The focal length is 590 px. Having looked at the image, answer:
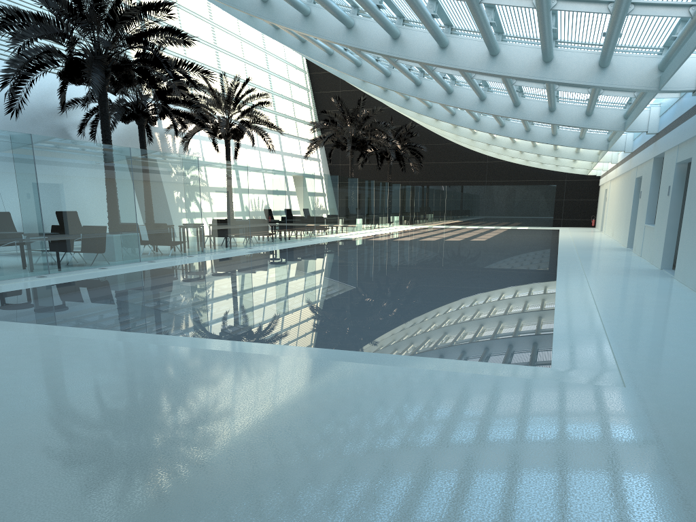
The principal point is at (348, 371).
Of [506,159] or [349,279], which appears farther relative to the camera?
[506,159]

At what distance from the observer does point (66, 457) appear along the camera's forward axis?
332cm

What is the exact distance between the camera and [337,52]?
628 inches

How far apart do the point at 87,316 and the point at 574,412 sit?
6253mm

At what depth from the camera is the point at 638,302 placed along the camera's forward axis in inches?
343

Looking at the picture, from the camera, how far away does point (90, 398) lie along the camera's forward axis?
433cm

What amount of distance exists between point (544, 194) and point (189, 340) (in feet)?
120

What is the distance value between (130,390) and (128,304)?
461cm

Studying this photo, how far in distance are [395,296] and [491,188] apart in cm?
3273

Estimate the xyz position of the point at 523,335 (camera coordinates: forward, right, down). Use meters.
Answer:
(6.70, 1.98, -0.41)

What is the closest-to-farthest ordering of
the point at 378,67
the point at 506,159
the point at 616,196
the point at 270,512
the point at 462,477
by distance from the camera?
the point at 270,512 → the point at 462,477 → the point at 378,67 → the point at 616,196 → the point at 506,159

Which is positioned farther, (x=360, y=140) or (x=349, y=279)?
(x=360, y=140)

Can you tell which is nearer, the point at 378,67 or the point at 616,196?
the point at 378,67

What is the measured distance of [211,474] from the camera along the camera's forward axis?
10.2 feet

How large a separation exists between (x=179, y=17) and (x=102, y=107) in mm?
17104

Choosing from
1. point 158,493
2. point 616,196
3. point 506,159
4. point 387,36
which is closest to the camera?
point 158,493

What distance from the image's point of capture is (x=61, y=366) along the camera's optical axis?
519 centimetres

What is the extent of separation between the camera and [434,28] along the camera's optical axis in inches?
393

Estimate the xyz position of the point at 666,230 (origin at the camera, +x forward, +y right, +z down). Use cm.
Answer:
(1308, 703, -310)

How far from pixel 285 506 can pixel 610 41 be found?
9.09m

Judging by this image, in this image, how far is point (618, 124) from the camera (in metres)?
15.7

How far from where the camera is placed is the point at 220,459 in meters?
3.29

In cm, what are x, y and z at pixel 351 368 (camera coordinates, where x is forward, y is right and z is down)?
(516, 3, -3)
